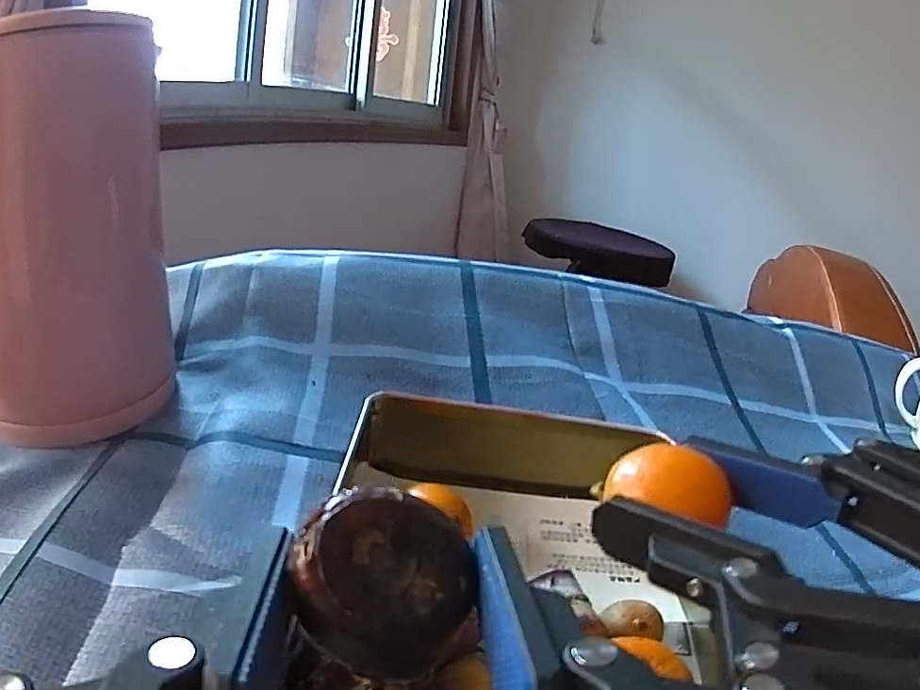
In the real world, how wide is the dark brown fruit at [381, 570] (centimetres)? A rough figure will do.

4 cm

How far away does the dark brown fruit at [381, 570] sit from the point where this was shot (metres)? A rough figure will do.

0.10 m

